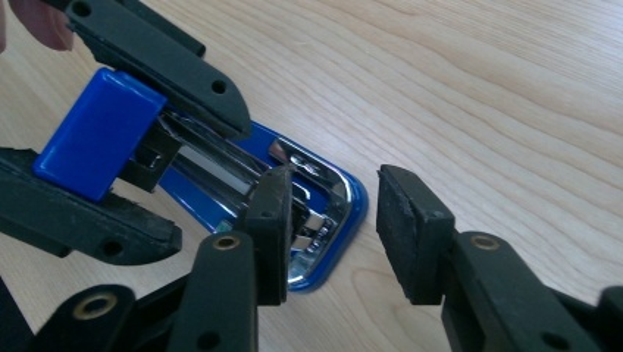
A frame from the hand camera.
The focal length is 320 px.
### Can you see whether point column 440, row 245 or point column 237, row 68 is farther from the camera?
point column 237, row 68

### Point column 529, row 195 or point column 47, row 292: which one is nearer the camera?
point column 529, row 195

### Which one is closer to the lens, point column 365, row 107 or point column 587, row 321, in this image?
point column 587, row 321

### how far point column 237, row 68 from point column 529, row 195
(Unit: centimeters) Roughly is fine. Just the number.
16

